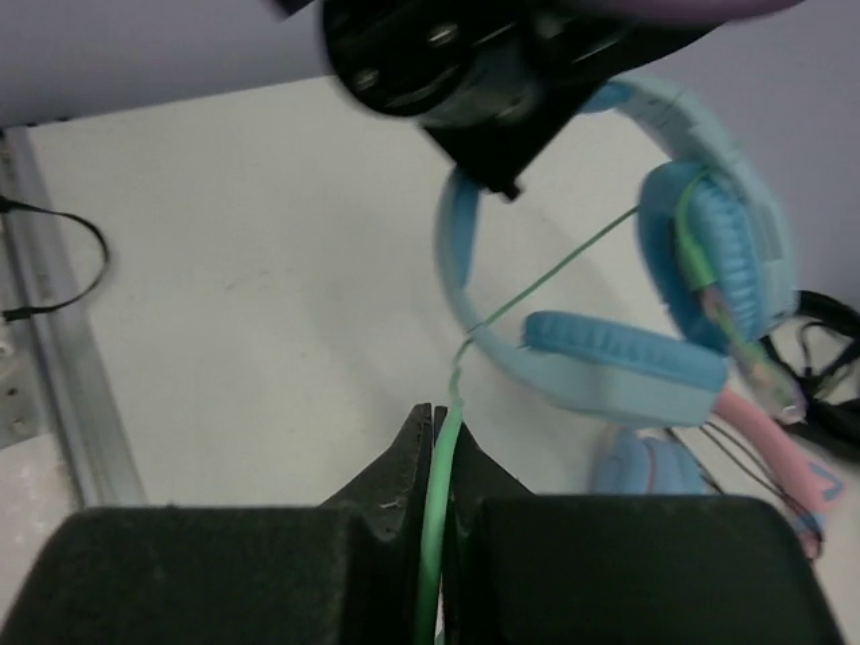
- What's your best estimate of how long the blue ear cushion seen at 559,332 is?
- 11.1 cm
- would the blue ear cushion seen at 559,332 be more than 5 cm across
(yes/no)
- no
- From this vantage point, how far off is the blue ear cushion seen at 559,332?
- 28.5 cm
